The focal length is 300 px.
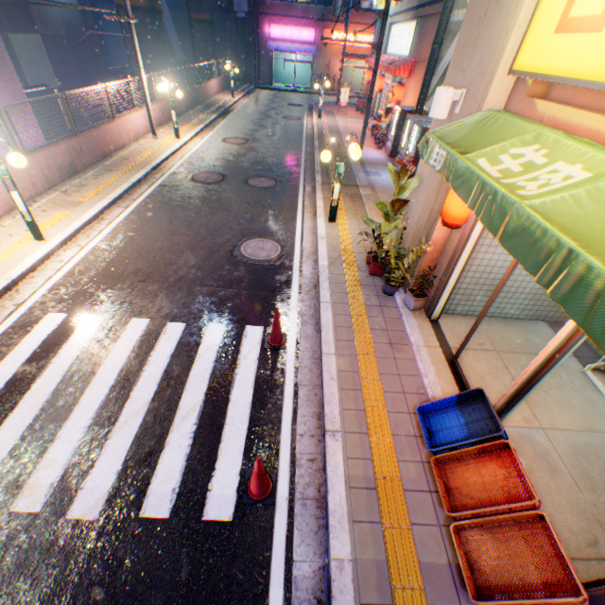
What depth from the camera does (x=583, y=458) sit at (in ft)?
13.8

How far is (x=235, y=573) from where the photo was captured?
3.18 meters

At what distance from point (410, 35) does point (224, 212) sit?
1577 cm

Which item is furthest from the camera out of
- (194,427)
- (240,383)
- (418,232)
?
(418,232)

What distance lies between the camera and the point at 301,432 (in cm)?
437

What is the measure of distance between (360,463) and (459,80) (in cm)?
609

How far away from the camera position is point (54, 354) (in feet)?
16.6

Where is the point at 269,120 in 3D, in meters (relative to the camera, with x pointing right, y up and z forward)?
(-2.24, 12.51, 20.80)

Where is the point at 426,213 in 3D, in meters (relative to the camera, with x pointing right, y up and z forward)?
(2.41, 1.73, 5.87)

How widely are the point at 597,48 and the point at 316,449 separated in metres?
5.22

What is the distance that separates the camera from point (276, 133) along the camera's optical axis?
18047mm

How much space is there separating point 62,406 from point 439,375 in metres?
5.84

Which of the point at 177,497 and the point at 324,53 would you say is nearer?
the point at 177,497

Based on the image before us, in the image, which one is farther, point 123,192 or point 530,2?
point 123,192

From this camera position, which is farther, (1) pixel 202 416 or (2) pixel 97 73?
(2) pixel 97 73

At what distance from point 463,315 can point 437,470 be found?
3521mm

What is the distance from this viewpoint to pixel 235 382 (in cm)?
493

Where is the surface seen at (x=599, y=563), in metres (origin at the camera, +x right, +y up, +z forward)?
(3.26, -2.87, 3.32)

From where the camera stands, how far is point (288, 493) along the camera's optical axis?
3.78 m

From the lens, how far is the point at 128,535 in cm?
335

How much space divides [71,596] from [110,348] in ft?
10.8

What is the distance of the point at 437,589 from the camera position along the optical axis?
3.05m

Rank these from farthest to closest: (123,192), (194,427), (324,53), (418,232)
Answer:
(324,53), (123,192), (418,232), (194,427)
